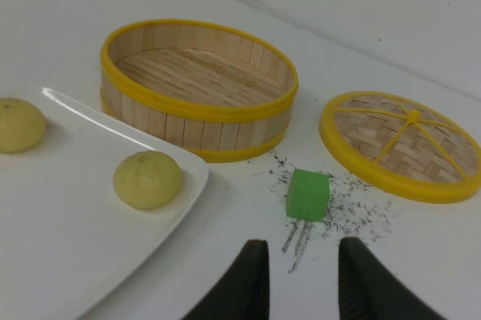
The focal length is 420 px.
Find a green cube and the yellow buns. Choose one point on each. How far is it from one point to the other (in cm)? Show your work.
Green cube: at (308, 194), depth ≈ 38.7 cm
Yellow buns: at (10, 124), depth ≈ 36.7 cm
Gap in the image plane ≈ 26.8 cm
Depth gap = 38.7 − 36.7 = 2.0 cm
Straight-line distance = √(gap in the image plane² + depth gap²) = √(26.8² + 2.0²) = 26.9 cm
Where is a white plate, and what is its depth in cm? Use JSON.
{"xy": [51, 227], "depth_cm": 33.0}
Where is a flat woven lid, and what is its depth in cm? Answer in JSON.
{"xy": [403, 144], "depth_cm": 49.9}
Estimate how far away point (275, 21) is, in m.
0.82
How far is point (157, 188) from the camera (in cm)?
35.1
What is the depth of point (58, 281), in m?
0.30
